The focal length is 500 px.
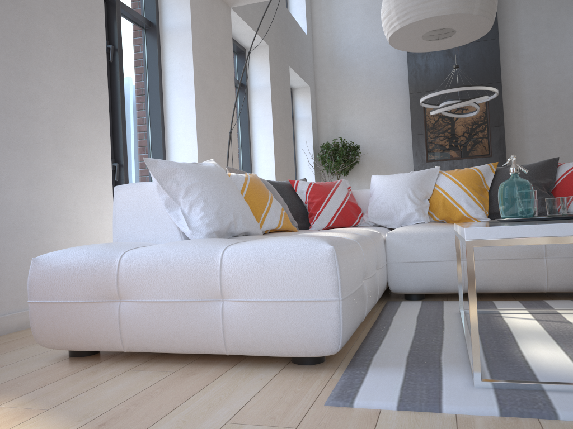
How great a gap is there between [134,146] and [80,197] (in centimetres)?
148

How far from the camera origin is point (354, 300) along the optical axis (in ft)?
5.70

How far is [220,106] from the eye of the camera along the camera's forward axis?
5254 millimetres

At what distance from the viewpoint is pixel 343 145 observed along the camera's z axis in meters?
8.96

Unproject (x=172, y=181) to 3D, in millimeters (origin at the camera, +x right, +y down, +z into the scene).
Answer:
(-524, -151, 2284)

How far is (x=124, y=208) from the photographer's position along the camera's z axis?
94.9 inches

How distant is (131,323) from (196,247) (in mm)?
364

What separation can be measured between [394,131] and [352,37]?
77.5 inches

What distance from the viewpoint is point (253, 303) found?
1.64 metres

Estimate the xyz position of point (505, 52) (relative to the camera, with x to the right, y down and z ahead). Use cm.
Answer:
(377, -280, 855)

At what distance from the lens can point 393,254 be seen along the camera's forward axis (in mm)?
2836

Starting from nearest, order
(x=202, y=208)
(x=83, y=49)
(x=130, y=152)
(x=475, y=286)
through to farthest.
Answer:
(x=475, y=286), (x=202, y=208), (x=83, y=49), (x=130, y=152)

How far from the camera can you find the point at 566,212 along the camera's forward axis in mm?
1873

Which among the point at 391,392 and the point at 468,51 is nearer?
the point at 391,392

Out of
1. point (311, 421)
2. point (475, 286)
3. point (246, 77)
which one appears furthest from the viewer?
point (246, 77)

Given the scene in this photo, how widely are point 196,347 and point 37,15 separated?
227 centimetres

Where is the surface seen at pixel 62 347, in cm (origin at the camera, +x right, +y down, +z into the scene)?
(-86, 51, 190)

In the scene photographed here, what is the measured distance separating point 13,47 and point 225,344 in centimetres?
211

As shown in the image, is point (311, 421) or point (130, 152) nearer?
point (311, 421)

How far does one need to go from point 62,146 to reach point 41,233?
552 millimetres

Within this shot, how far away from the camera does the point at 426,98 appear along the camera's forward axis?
656 cm

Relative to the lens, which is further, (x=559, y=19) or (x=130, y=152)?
(x=559, y=19)

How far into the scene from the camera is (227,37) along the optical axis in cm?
553
